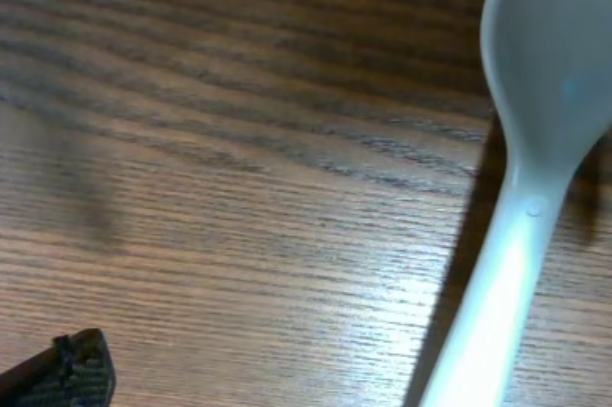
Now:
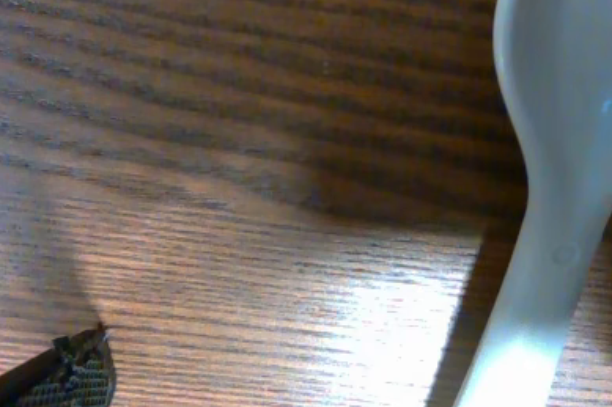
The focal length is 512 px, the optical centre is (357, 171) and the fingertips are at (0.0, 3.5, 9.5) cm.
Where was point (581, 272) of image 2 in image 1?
[550, 222]
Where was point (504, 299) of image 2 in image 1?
[486, 249]
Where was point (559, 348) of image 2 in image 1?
[532, 290]
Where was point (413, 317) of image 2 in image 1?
[413, 266]
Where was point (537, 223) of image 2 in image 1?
[514, 183]
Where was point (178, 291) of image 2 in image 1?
[220, 241]
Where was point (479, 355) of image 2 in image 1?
[465, 299]
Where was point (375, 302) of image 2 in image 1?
[382, 252]
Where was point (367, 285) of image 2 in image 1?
[376, 237]
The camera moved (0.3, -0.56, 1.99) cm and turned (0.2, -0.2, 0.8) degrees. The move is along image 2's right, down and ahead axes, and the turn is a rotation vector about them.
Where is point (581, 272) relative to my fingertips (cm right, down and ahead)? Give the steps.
In image 1: (550, 222)
Lens distortion: small
Corrected for the turn = (550, 222) rotated by (-0.2, 0.2, -0.8) degrees = (553, 221)
Parallax in y = 221 - 272 = -51 px
Pixels from centre = 221 - 171 = 50 px
Depth = (focal length * move down - pixels from centre * move ahead) / parallax = (512 * (-0.56) - 50 * 1.99) / (-51) = (-286.72 - 99.5) / (-51) = -386.22 / (-51) = 7.6 cm
Right of the camera = (x - centre x) * depth / focal length = (581 - 357) * 7.6 / 512 = 3.3 cm
Down from the camera = (y - centre y) * depth / focal length = (272 - 171) * 7.6 / 512 = 1.5 cm
Offset = (right, down, depth) - fingertips = (3.3, 1.5, 7.6) - (0.0, 3.5, 9.5) = (3.3, -2.0, -1.9) cm
Between the fingers? no
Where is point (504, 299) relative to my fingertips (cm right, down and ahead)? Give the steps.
In image 1: (486, 249)
Lens distortion: small
Corrected for the turn = (486, 249) rotated by (-0.2, 0.2, -0.8) degrees = (489, 249)
Parallax in y = 249 - 299 = -50 px
Pixels from centre = 249 - 171 = 78 px
Depth = (focal length * move down - pixels from centre * move ahead) / parallax = (512 * (-0.56) - 78 * 1.99) / (-50) = (-286.72 - 155.22) / (-50) = -441.94 / (-50) = 8.8 cm
Right of the camera = (x - centre x) * depth / focal length = (504 - 357) * 8.8 / 512 = 2.5 cm
Down from the camera = (y - centre y) * depth / focal length = (299 - 171) * 8.8 / 512 = 2.2 cm
Offset = (right, down, depth) - fingertips = (2.5, 2.2, 8.8) - (0.0, 3.5, 9.5) = (2.5, -1.3, -0.7) cm
Between the fingers? maybe
